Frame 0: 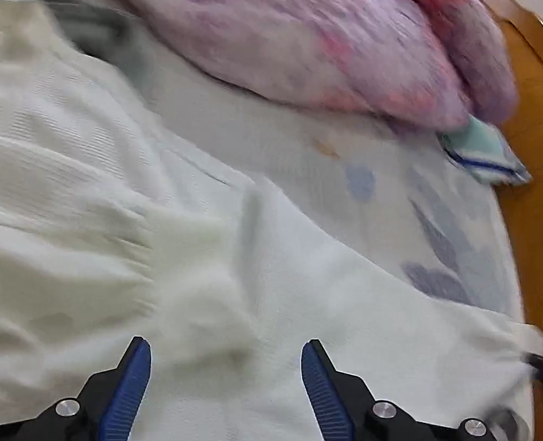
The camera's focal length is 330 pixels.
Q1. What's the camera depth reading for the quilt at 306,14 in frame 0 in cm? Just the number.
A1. 27.4

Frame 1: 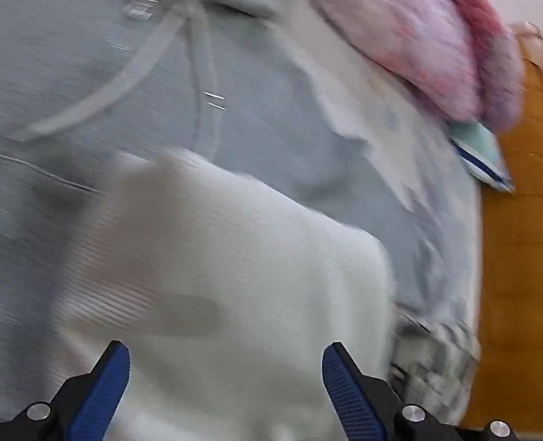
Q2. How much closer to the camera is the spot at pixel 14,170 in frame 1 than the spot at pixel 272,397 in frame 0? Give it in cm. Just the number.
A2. 4.3

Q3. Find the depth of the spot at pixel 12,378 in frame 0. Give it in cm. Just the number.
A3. 10.2

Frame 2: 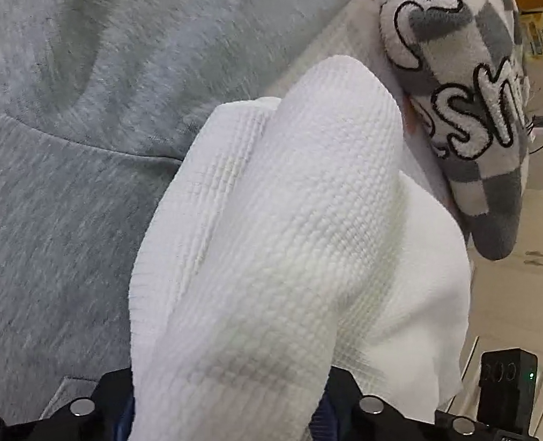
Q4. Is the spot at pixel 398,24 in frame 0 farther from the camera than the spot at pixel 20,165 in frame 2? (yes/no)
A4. Yes

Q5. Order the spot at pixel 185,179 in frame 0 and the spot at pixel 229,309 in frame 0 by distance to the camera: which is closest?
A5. spot at pixel 229,309 in frame 0

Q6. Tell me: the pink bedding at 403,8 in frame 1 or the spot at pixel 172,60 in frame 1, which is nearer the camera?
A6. spot at pixel 172,60 in frame 1

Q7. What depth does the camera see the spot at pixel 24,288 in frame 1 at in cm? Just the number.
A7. 13.8

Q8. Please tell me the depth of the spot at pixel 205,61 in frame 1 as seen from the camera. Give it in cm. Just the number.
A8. 23.6

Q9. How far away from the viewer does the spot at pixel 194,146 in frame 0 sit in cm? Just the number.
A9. 23.4

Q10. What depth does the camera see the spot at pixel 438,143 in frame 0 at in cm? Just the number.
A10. 61.6

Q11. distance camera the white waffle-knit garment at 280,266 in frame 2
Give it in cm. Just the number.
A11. 7.3

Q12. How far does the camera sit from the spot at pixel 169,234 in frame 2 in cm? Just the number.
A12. 9.3

